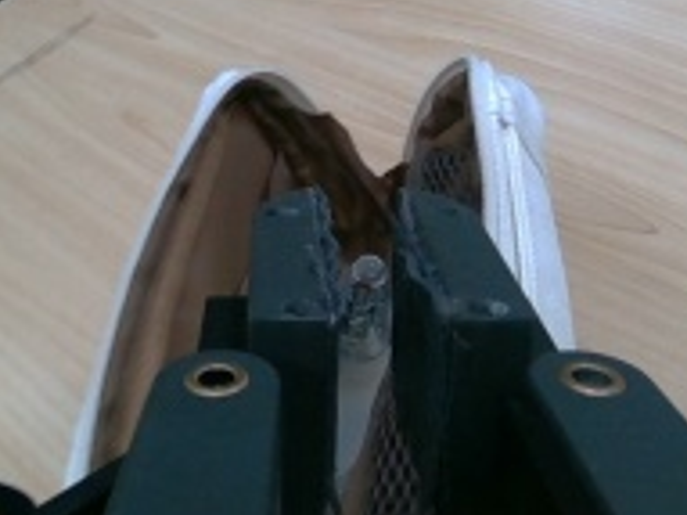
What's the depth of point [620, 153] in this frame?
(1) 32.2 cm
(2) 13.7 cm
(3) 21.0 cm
1
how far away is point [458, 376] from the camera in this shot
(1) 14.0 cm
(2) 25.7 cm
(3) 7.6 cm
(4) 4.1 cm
3
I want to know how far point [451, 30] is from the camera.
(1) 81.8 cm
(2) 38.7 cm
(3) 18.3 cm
2
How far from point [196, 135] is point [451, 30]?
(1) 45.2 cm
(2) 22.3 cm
2
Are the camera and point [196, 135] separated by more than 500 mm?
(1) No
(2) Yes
1
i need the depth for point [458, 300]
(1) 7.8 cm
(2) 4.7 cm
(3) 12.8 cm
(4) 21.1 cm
1
